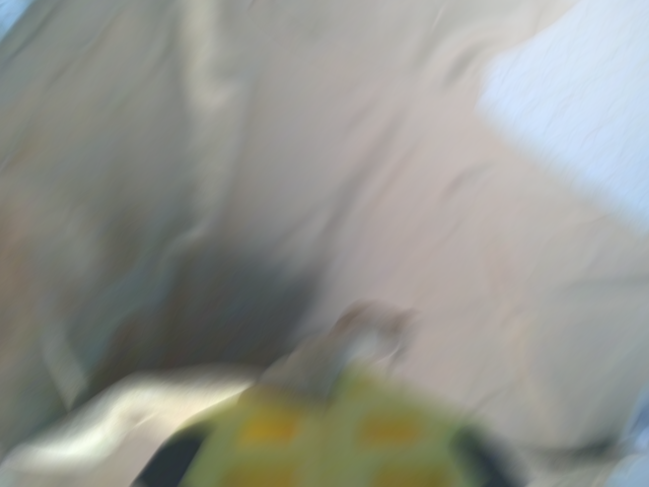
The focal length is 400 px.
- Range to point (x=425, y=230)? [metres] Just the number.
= 0.238
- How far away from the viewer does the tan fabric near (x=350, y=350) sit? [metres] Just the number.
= 0.090
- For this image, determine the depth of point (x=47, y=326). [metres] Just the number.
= 0.164
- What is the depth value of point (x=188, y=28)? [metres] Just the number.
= 0.158
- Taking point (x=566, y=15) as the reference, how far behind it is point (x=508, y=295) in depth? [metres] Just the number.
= 0.046
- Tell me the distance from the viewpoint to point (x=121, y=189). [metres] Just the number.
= 0.163
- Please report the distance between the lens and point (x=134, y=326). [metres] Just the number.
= 0.180
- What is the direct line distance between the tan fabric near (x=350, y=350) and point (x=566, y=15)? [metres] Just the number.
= 0.267
